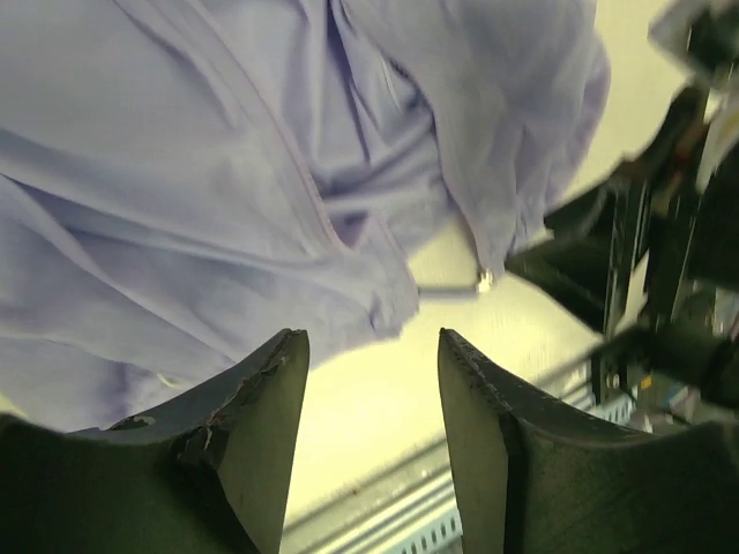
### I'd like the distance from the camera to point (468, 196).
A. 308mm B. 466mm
A. 308mm

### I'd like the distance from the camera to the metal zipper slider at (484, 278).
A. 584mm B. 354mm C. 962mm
B. 354mm

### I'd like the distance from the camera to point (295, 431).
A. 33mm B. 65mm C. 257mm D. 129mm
D. 129mm

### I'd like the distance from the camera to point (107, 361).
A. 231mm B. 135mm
A. 231mm

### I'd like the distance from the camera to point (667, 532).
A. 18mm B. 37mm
B. 37mm

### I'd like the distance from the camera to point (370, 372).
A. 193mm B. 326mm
B. 326mm

